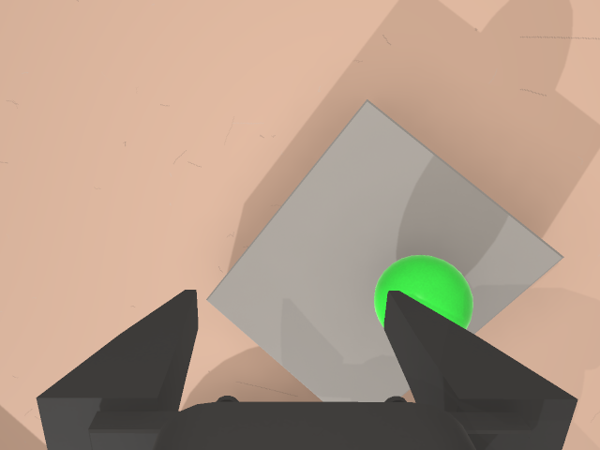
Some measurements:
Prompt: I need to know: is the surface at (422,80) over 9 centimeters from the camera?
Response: Yep.

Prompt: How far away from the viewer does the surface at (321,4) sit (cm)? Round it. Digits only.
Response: 21

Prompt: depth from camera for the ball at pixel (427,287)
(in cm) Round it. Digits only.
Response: 17

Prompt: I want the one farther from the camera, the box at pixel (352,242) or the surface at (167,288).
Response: surface at (167,288)

